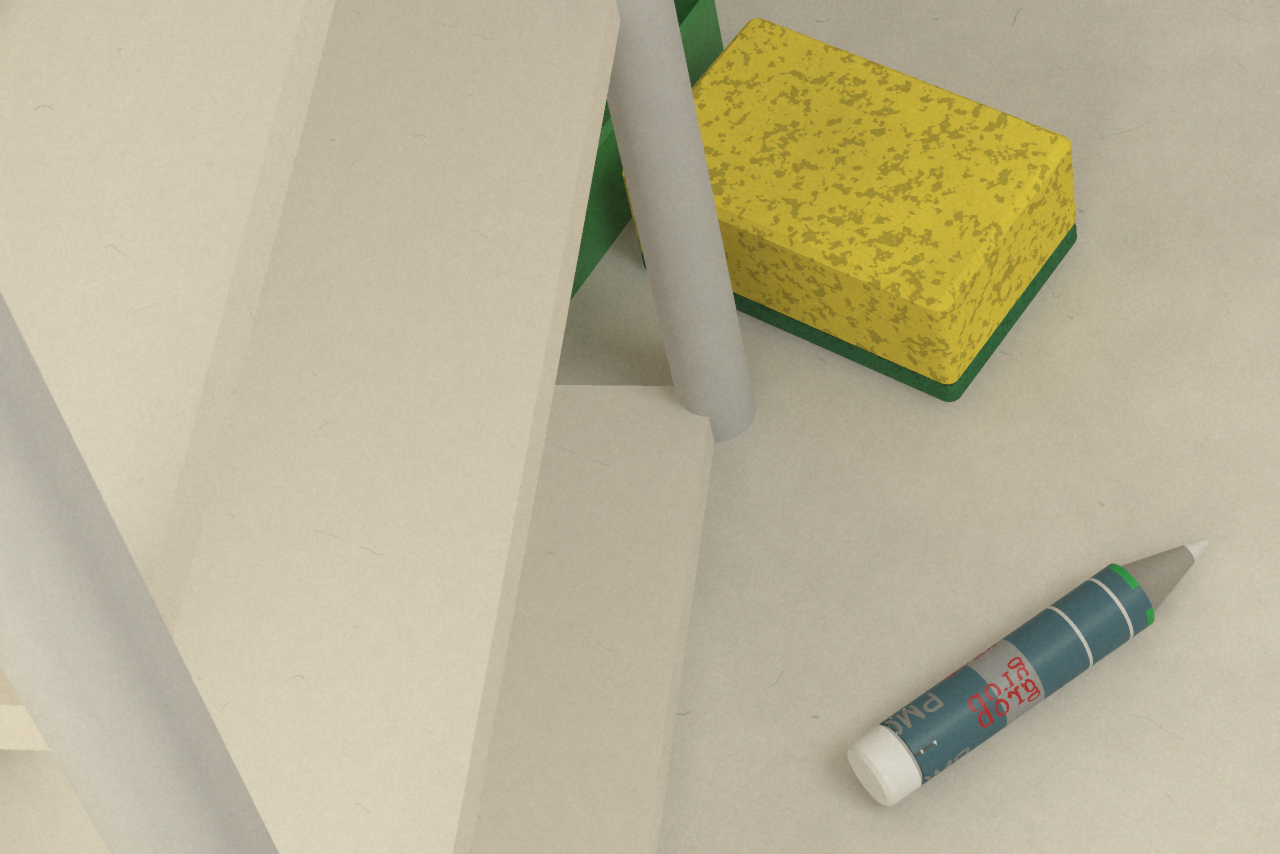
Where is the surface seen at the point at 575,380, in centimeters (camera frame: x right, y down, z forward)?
(-1.6, -1.1, 76.2)

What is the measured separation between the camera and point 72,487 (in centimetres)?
32.0

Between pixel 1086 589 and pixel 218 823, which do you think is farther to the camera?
pixel 1086 589

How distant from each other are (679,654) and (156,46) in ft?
1.01

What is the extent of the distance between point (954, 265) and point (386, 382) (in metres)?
0.19

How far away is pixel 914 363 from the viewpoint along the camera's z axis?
73.5 centimetres

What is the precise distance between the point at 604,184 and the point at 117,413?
1.295 ft

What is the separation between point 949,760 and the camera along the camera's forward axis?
2.208ft

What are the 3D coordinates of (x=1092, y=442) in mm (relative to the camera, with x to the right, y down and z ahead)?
(106, 4, 728)

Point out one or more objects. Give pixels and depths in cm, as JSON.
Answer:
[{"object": "marker", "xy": [1016, 674], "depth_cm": 67.5}]

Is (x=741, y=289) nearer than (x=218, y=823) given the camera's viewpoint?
No

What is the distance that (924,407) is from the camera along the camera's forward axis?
29.19 inches

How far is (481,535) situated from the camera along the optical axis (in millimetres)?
546

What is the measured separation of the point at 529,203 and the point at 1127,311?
21.1 cm

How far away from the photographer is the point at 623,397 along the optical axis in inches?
29.29

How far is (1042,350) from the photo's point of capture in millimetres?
746

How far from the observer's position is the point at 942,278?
71.6cm

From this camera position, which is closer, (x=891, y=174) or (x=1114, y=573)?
(x=1114, y=573)
